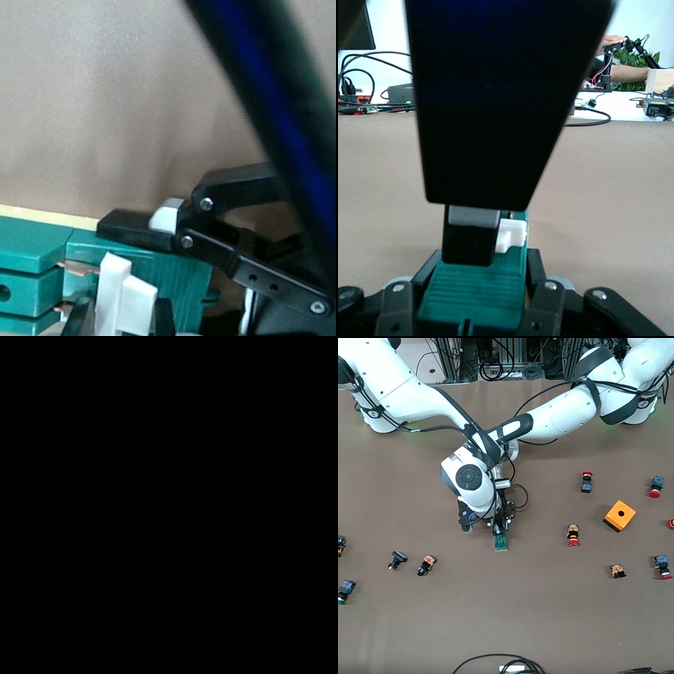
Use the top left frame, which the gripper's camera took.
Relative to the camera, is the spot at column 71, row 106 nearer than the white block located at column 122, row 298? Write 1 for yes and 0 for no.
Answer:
0
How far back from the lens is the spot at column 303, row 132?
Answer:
0.162 meters
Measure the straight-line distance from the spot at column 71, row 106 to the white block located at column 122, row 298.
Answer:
0.092 meters
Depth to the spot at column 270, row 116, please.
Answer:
0.158 meters
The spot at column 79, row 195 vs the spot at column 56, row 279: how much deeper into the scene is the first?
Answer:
0.028 meters
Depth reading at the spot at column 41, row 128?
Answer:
0.174 meters
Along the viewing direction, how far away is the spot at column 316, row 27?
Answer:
0.164 meters
